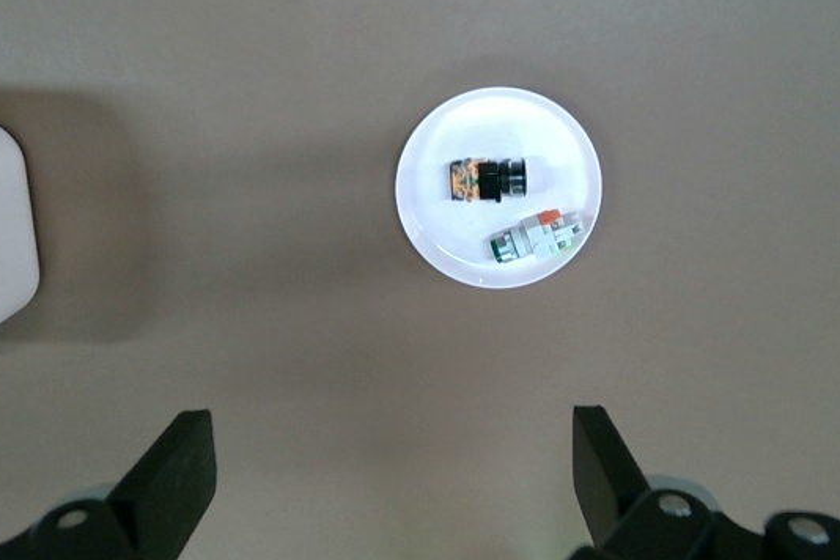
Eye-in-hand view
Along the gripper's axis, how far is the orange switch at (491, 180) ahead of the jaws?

37.8 centimeters

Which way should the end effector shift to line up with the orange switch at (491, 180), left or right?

right

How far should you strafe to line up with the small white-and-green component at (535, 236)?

right: 10.7 centimeters

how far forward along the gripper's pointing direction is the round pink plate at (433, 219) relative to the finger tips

40.9 centimeters

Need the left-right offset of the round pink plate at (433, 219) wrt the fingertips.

right: 1.5 centimeters

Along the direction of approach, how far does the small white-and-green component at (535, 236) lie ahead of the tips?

38.3 centimeters

